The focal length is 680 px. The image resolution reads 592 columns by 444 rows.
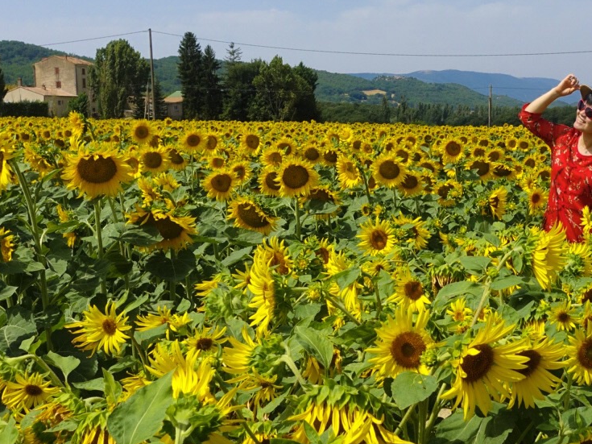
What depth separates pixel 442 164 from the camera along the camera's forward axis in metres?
8.54

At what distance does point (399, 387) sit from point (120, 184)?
118 inches

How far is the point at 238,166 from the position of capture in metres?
6.52

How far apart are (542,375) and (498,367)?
202mm

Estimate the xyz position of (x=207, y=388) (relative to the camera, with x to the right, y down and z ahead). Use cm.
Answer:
(-16, 32, 135)

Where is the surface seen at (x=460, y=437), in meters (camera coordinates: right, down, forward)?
(0.50, 0.65, 2.02)

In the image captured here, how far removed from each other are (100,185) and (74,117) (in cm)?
60

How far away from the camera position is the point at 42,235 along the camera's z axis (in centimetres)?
423

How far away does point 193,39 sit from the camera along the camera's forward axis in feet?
260

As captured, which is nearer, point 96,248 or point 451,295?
point 451,295

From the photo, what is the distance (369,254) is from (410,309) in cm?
149

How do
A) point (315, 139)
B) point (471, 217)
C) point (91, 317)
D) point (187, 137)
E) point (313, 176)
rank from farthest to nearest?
point (315, 139)
point (187, 137)
point (471, 217)
point (313, 176)
point (91, 317)

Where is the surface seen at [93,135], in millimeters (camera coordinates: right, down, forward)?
(-1254, -549, 4487)

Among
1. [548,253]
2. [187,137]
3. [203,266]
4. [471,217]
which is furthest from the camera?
[187,137]

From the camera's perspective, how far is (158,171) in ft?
19.8

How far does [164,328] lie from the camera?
235cm

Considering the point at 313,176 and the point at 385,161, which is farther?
the point at 385,161

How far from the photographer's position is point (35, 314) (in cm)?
387

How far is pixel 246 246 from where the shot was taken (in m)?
4.65

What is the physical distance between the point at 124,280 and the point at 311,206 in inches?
63.5

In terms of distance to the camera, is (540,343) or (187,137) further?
(187,137)

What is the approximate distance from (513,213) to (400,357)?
5828mm

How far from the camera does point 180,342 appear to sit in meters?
2.08
